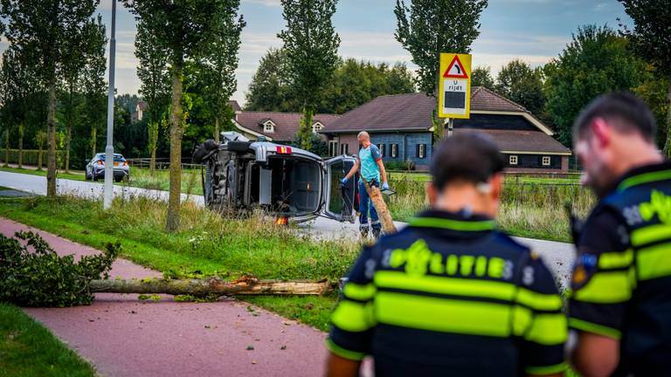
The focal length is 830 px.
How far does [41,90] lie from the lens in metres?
49.8

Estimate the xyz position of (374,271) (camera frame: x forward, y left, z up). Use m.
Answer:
(2.38, -0.11, -0.24)

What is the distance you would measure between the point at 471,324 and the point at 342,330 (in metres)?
0.41

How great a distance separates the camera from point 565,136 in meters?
71.5

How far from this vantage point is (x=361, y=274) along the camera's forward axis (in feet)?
7.89

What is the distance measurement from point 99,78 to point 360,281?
50605mm

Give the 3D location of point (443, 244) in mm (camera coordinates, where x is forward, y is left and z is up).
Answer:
(2307, -300, -157)

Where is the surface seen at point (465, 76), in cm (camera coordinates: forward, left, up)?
(1060, -166, 144)

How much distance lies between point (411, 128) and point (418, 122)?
0.78 m

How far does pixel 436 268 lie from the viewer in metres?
2.28

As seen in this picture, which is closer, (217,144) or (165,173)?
(217,144)

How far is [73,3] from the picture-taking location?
25078 mm

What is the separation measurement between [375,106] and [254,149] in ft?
195

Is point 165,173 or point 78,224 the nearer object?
point 78,224

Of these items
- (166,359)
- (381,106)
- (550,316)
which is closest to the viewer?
(550,316)

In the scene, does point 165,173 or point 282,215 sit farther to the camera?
point 165,173

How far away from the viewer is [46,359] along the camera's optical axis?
6.68m

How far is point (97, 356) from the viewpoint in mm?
6934

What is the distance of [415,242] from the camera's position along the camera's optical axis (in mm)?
2336

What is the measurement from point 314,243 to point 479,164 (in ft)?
36.1

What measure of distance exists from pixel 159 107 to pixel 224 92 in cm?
377

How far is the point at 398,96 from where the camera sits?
2928 inches

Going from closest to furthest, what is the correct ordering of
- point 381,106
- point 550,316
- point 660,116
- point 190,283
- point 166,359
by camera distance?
point 550,316 → point 166,359 → point 190,283 → point 660,116 → point 381,106
